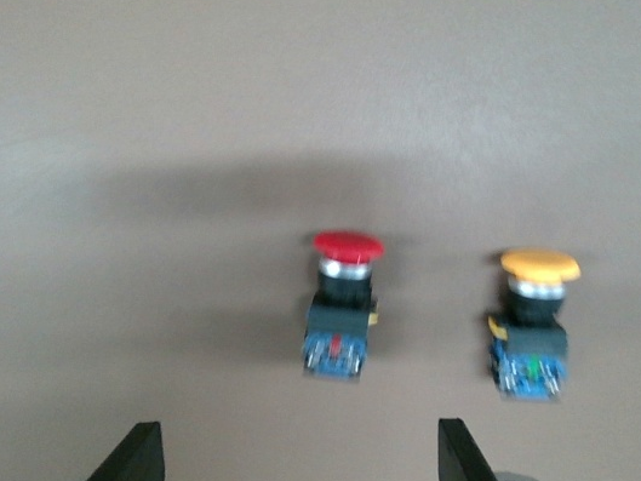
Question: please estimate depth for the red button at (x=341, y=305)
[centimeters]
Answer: Approx. 25.2 cm

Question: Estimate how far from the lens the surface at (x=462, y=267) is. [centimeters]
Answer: Approx. 26.4 cm

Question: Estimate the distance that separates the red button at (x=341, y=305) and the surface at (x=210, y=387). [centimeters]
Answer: Approx. 10.6 cm

